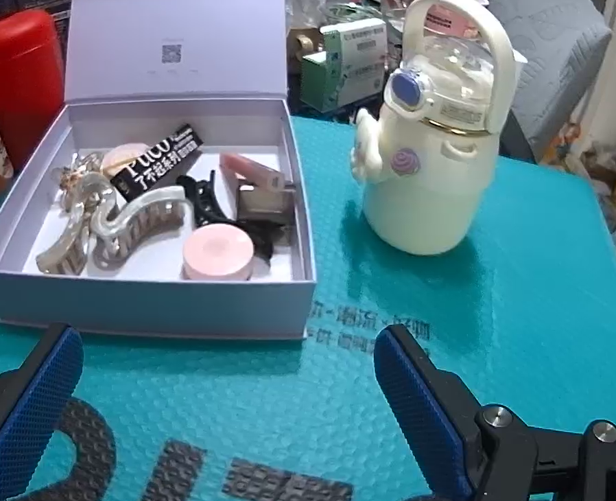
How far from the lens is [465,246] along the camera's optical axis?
13.90 inches

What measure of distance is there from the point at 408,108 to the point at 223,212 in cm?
17.4

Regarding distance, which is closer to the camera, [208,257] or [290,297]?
[290,297]

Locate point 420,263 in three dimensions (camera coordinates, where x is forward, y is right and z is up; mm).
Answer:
(335, 92, -11)

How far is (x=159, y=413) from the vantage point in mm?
226

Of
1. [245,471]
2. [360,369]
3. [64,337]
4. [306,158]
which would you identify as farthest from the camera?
[306,158]

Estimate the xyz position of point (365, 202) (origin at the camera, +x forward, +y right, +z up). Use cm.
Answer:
(34.3, 4.7, 3.9)

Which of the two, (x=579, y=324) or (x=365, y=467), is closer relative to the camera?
(x=365, y=467)

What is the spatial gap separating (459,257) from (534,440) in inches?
11.14

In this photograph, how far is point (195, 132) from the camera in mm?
382

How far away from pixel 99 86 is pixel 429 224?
12.70 inches

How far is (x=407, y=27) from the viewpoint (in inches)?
10.56

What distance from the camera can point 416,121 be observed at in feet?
0.851

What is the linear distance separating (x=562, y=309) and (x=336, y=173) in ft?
0.812

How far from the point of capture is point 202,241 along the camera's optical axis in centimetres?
29.2

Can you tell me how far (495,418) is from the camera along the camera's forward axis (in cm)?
8.2

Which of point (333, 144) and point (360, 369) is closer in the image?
point (360, 369)

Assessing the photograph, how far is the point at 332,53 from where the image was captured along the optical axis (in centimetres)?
42.7

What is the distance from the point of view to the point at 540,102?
54.4cm

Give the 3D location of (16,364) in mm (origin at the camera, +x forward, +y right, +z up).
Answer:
(225, -189, -82)

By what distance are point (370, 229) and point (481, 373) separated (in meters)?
0.151

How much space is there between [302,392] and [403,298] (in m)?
0.107

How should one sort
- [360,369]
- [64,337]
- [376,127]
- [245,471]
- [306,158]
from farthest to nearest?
[306,158] → [376,127] → [360,369] → [245,471] → [64,337]
